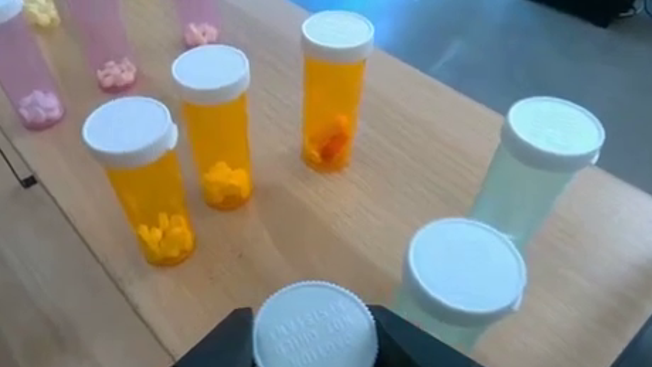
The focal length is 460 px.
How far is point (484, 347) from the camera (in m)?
0.157
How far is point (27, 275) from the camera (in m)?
0.355
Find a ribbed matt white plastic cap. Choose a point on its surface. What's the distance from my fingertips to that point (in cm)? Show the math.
Where the fingertips would meet: at (314, 324), depth ≈ 10.9 cm
Ribbed matt white plastic cap: at (129, 132), depth ≈ 13.4 cm
Ahead = object depth - fingertip depth = 13.4 - 10.9 = 2.5 cm
Right of the fingertips ≈ -5.2 cm
Down from the fingertips ≈ -5.2 cm
Distance = √(ahead² + right² + down²) = √(2.5² + (-5.2)² + (-5.2)²) = 7.8 cm
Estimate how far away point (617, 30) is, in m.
2.056
